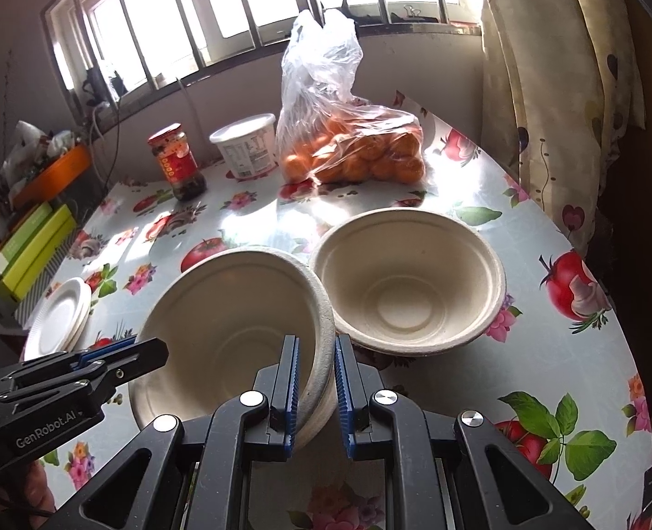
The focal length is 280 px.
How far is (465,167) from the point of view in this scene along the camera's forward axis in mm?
325

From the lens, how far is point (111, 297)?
1.002 feet

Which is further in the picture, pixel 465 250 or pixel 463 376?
pixel 465 250

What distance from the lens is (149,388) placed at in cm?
13.3

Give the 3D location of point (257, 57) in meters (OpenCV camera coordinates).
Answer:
(-0.142, -0.453, 0.478)

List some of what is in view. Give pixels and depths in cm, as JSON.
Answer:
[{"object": "beige paper bowl", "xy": [231, 320], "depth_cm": 18.1}]

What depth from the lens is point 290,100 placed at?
342 millimetres

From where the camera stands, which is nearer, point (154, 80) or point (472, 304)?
point (472, 304)

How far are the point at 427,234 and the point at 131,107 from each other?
75.6 centimetres

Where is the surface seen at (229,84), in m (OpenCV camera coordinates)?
(-0.210, -0.407, 0.511)

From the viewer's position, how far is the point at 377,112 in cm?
35.6

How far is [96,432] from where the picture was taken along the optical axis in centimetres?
16.5

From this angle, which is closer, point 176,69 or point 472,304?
point 472,304

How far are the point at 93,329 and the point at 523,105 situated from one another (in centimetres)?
69.6

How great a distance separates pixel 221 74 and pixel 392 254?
1.884 ft

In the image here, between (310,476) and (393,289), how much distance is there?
5.96 inches

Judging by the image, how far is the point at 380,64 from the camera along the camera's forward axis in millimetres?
483

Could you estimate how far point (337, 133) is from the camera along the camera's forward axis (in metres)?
0.362
